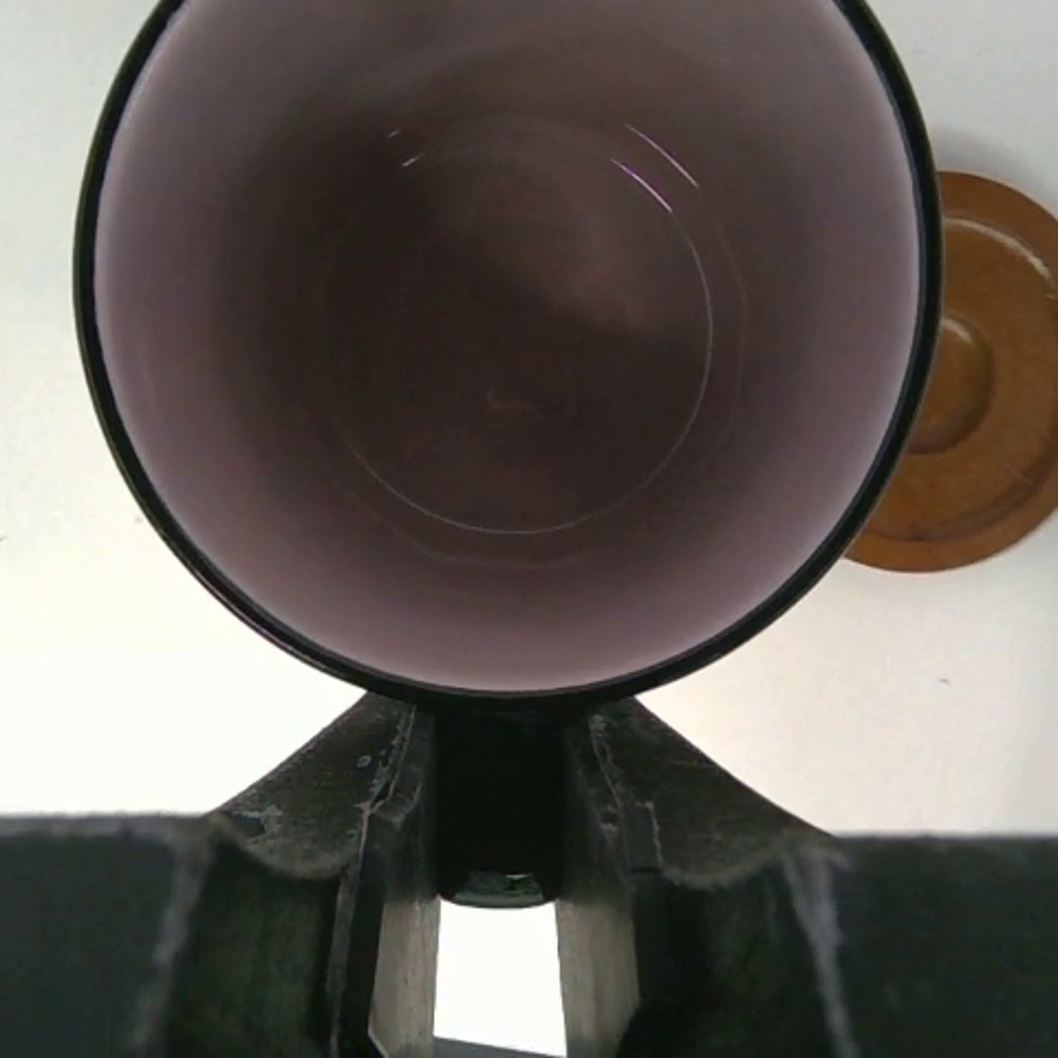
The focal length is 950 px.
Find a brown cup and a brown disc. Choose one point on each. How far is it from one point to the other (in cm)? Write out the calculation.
Brown cup: pixel (508, 247), depth ≈ 14.6 cm
Brown disc: pixel (1021, 386), depth ≈ 26.6 cm
Gap in the image plane ≈ 14.4 cm
Depth gap = 26.6 - 14.6 = 12.0 cm
Straight-line distance = √(gap in the image plane² + depth gap²) = √(14.4² + 12.0²) = 18.7 cm
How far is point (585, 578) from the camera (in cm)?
13.0
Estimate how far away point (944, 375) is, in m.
0.27
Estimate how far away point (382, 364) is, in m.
0.15
